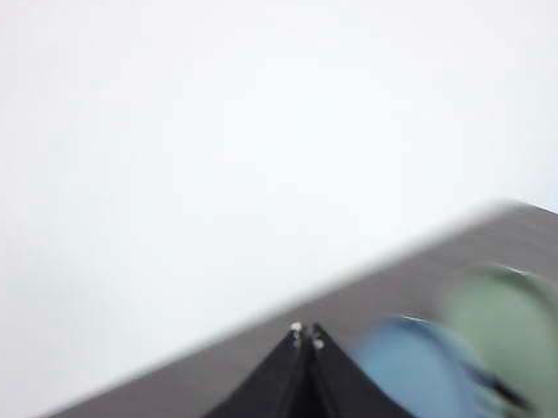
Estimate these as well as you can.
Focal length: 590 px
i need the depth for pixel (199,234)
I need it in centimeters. 87.7 centimeters
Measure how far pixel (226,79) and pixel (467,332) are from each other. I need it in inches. 18.5 inches
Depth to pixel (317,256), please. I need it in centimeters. 100.7 centimeters
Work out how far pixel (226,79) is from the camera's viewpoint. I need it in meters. 0.823 meters
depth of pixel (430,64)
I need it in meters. 1.001 meters
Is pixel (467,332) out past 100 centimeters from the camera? no
